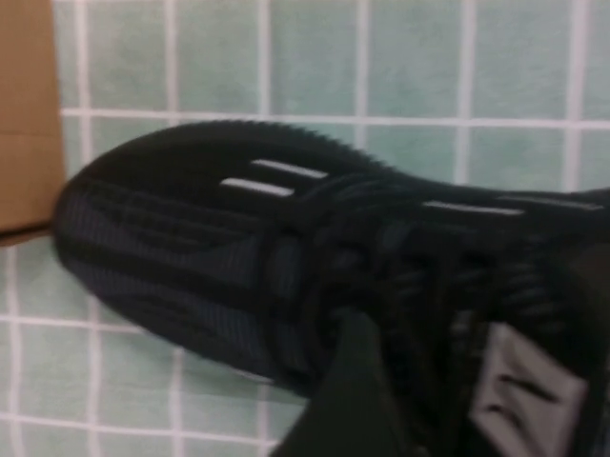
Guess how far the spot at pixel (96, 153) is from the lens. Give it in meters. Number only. 0.243
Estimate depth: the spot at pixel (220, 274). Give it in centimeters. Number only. 18.8
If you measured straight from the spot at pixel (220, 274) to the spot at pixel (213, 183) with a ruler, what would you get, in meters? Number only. 0.033
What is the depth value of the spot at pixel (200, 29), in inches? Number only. 9.0
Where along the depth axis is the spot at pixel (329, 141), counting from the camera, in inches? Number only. 8.7
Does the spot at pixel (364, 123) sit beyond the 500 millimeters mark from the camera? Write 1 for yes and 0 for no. 0
